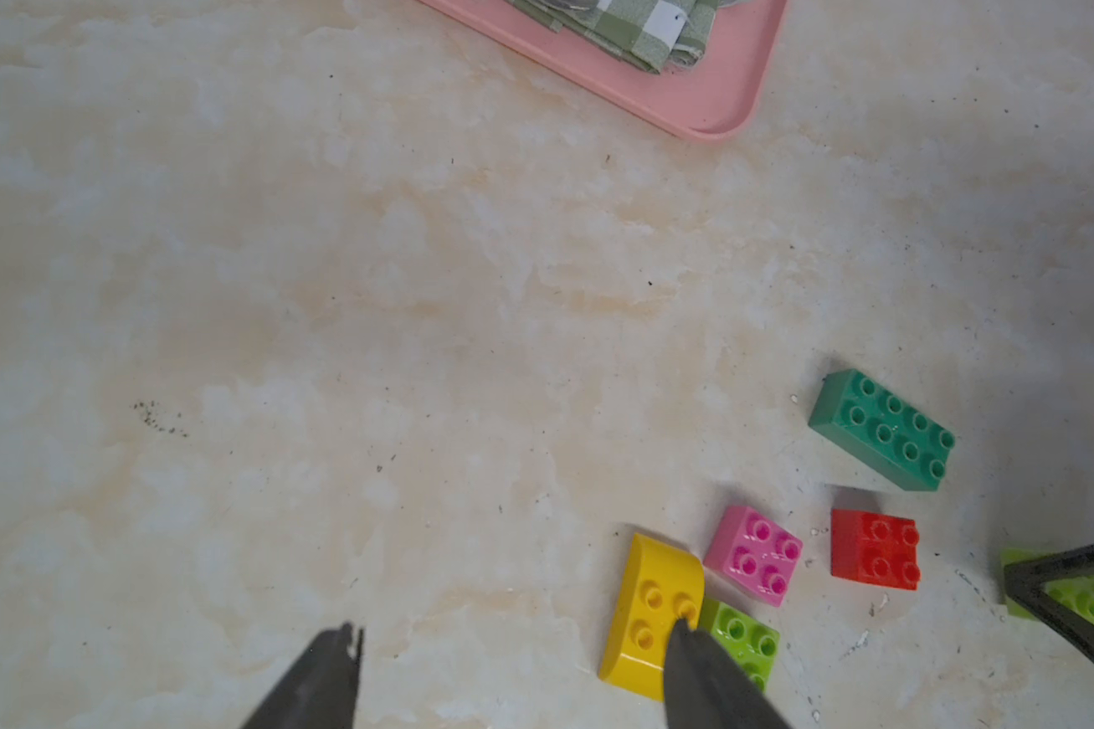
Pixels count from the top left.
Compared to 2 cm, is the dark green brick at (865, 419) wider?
Yes
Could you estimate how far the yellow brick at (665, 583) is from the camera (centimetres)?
25.1
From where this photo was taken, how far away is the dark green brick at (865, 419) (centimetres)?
27.5
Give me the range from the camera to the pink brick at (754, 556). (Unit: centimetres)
25.6
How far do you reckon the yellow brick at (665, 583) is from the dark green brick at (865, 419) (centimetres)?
12.7
